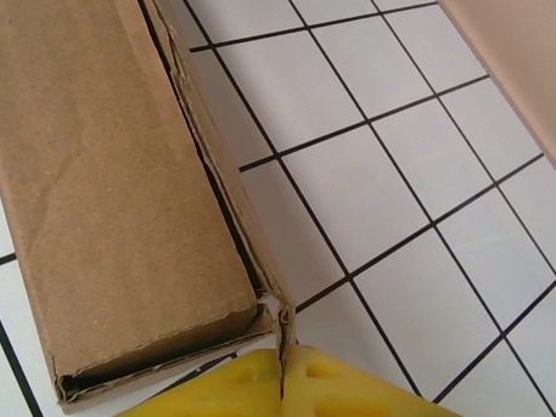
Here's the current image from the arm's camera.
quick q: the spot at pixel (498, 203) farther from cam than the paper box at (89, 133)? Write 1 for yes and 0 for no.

1

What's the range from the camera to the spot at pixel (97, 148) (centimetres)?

19.9 cm

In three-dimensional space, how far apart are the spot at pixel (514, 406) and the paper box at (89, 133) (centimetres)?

34.1 cm

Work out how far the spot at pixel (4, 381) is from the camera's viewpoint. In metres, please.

0.225 m

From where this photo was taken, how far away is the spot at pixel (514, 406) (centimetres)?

35.1 cm

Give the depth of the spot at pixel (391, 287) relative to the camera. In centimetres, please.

34.5 cm

